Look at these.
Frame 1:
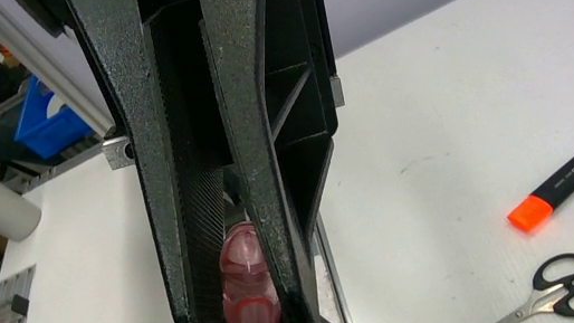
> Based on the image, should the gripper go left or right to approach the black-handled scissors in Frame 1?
Right
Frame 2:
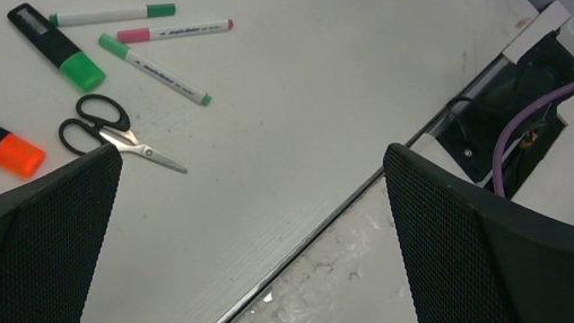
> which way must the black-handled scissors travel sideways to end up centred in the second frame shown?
Right
